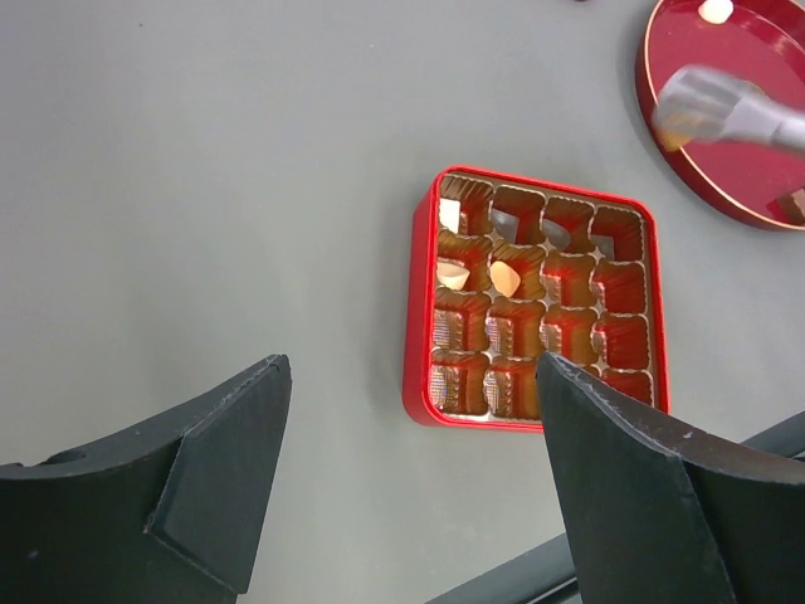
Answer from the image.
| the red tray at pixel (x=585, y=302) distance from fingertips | 27.7cm |
